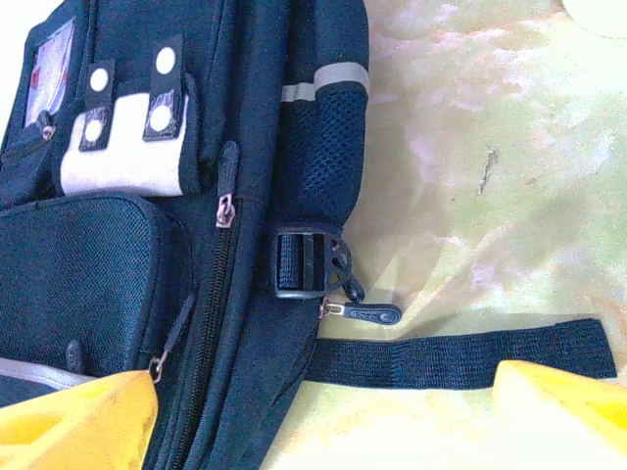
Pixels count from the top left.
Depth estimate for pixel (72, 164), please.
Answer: From where the picture was taken, pixel (72, 164) is about 9.7 inches away.
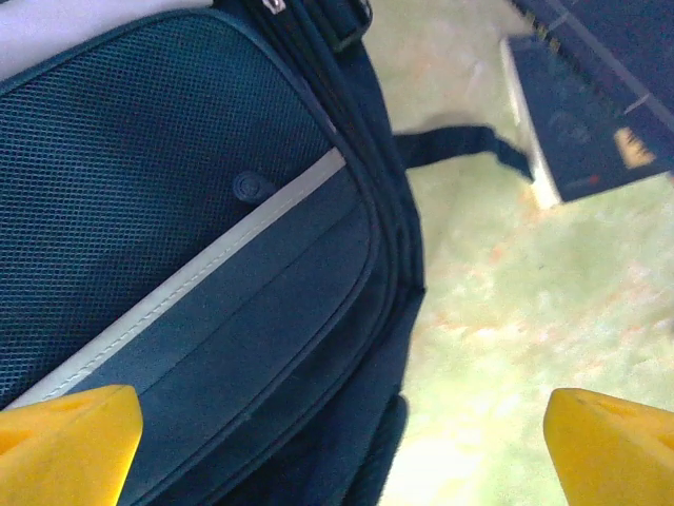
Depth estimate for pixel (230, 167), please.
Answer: From where the picture was taken, pixel (230, 167) is about 7.1 inches away.
